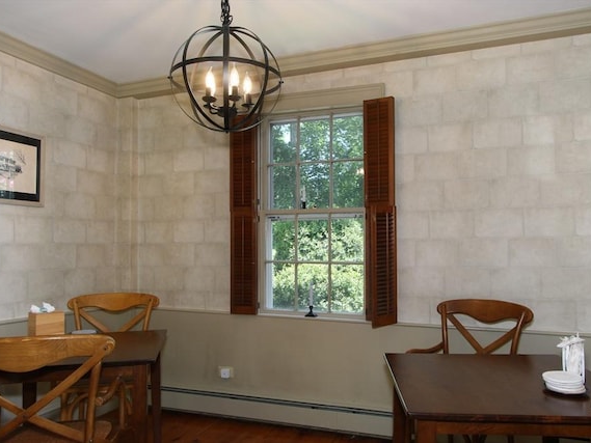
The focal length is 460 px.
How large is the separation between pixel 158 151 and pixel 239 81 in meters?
2.12

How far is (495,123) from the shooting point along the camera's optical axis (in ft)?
9.96

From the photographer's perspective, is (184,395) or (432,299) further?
(184,395)

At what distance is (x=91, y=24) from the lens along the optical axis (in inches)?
116

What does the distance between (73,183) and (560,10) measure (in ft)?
11.7

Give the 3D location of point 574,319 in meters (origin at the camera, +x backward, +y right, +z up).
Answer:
(-2.83, 1.74, -0.61)

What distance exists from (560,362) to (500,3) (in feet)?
6.58

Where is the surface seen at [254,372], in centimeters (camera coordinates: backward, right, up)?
(-356, -31, -117)

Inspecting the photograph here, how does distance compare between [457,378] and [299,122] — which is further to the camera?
[299,122]

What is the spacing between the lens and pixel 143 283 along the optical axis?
403 cm

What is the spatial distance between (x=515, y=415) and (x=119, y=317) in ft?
10.6

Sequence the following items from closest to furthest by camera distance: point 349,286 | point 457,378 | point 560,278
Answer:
point 457,378 < point 560,278 < point 349,286

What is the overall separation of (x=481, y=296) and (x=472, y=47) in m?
1.66

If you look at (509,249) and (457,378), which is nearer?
(457,378)

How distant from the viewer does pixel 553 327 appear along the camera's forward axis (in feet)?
9.41

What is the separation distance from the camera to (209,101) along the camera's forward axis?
2.01 m

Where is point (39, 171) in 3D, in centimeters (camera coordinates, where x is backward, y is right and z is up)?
(-335, -184, 36)

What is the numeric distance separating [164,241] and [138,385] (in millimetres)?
1869

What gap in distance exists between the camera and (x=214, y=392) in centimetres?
366

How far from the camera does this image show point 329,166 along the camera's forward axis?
352 cm

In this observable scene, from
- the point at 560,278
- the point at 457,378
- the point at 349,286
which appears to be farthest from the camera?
the point at 349,286

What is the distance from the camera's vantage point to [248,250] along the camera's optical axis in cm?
359

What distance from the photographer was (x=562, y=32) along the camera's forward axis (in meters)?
2.83
